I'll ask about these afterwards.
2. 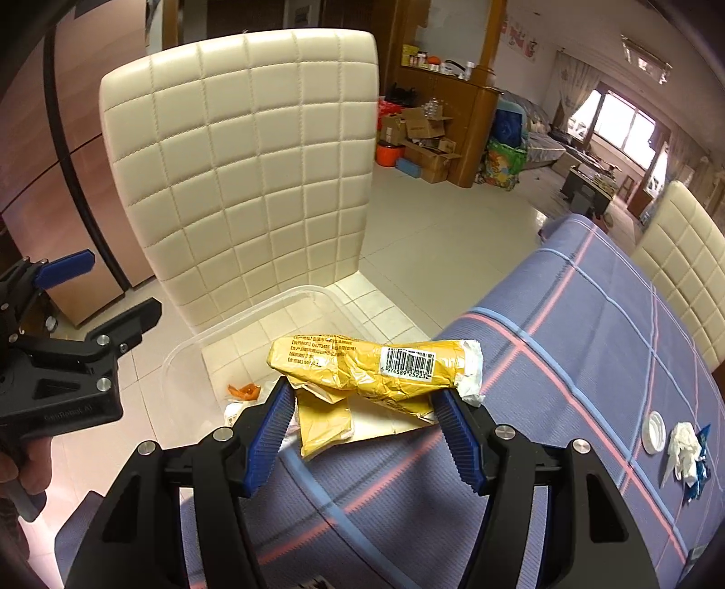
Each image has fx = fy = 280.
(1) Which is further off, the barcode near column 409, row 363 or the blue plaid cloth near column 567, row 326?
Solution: the blue plaid cloth
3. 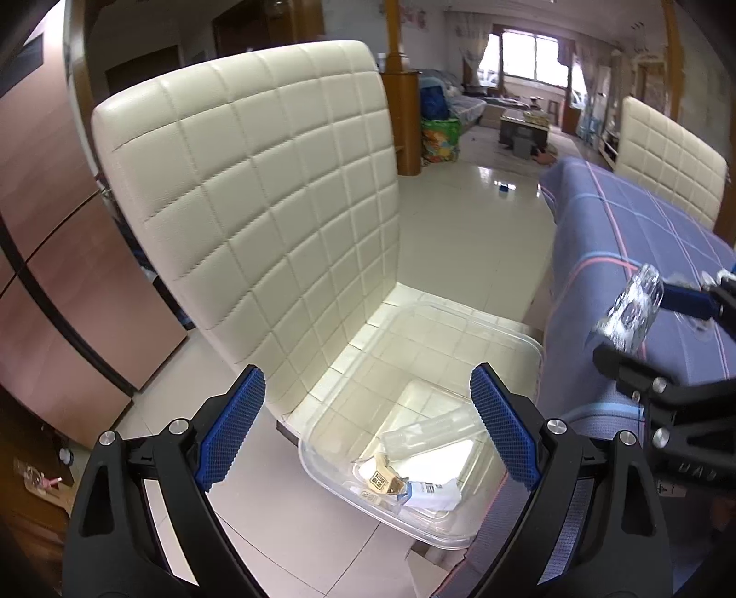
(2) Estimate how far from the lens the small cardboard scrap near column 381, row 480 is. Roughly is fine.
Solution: ~13 in
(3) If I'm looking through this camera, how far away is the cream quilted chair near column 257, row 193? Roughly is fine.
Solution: ~10 in
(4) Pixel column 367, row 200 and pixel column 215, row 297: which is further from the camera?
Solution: pixel column 367, row 200
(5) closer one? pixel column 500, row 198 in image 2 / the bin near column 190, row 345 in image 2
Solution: the bin near column 190, row 345 in image 2
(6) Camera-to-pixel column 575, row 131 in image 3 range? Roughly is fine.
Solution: ~140 in
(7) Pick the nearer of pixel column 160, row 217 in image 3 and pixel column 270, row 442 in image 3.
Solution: pixel column 160, row 217 in image 3
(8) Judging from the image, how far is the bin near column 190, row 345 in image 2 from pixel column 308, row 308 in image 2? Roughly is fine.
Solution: ~7 in
